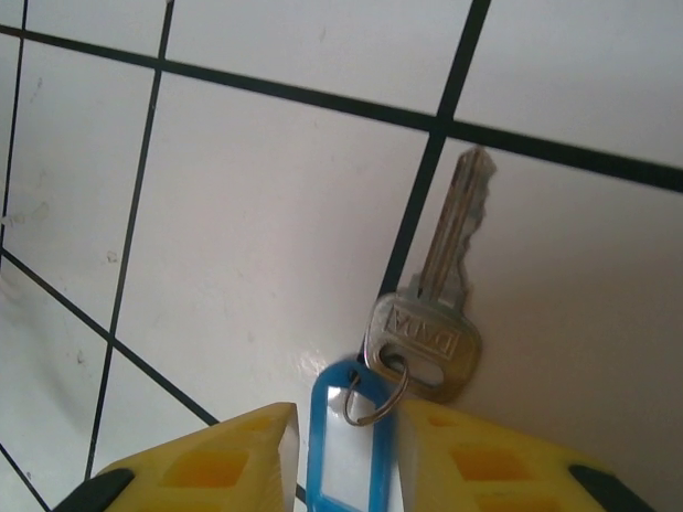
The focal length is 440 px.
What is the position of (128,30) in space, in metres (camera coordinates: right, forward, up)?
(-0.073, 0.149, 0.078)

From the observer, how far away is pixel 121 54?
151 millimetres

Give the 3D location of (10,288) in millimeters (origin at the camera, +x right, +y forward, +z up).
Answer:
(-159, 206, -16)

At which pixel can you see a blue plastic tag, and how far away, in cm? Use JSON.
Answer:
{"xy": [352, 469], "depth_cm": 10.7}

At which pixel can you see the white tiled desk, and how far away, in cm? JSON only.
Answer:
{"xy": [259, 213], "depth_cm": 12.1}

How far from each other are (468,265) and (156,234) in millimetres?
104

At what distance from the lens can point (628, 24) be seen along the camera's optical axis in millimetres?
75

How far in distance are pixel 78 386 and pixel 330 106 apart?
0.155 m

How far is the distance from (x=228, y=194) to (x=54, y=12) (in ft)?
0.409

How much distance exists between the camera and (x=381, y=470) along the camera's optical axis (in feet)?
0.332

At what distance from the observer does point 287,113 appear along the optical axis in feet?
0.375

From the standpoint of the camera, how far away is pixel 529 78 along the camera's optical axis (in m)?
0.084

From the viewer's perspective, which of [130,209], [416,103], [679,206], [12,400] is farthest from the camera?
[12,400]

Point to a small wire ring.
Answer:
[380, 392]

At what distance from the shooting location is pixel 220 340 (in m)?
0.131

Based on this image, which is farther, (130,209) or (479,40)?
(130,209)

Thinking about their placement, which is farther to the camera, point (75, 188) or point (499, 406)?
point (75, 188)

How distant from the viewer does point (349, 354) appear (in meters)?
0.107

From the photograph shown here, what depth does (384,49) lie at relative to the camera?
0.099m

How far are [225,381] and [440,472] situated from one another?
0.084 meters

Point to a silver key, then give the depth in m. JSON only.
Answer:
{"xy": [433, 326], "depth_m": 0.094}
